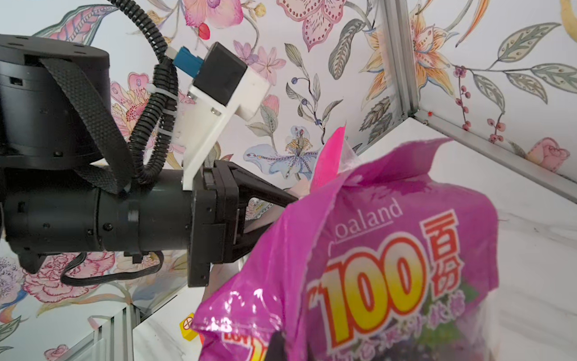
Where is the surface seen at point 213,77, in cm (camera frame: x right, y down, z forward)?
(-5.0, -6.4, 19.9)

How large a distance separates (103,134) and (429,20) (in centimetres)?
54.5

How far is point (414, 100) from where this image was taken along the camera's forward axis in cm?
65.7

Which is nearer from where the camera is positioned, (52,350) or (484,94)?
(484,94)

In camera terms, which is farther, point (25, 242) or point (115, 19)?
point (115, 19)

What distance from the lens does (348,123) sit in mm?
649

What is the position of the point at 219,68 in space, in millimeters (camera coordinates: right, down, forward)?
(-46, -69, 198)

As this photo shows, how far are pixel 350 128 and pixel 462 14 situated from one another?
0.27m

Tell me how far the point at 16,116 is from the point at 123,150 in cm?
4.8

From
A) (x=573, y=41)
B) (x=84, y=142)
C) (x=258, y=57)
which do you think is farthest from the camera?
(x=258, y=57)

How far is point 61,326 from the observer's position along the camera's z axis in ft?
1.94

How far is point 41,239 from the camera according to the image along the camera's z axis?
0.17m

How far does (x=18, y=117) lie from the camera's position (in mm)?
147

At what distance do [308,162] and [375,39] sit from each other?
10.25 inches

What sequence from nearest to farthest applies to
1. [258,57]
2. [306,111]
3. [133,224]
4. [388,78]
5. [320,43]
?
[133,224]
[258,57]
[320,43]
[306,111]
[388,78]

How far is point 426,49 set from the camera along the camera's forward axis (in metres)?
0.56

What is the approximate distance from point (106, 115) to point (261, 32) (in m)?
0.38

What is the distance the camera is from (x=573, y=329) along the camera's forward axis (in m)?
0.34

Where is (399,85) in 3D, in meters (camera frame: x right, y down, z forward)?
(0.234, -0.187, 0.634)

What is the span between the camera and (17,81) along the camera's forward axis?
0.14 metres

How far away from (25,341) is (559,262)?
35.09 inches

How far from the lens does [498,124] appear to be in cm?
51.3

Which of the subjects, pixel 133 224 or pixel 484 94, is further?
pixel 484 94
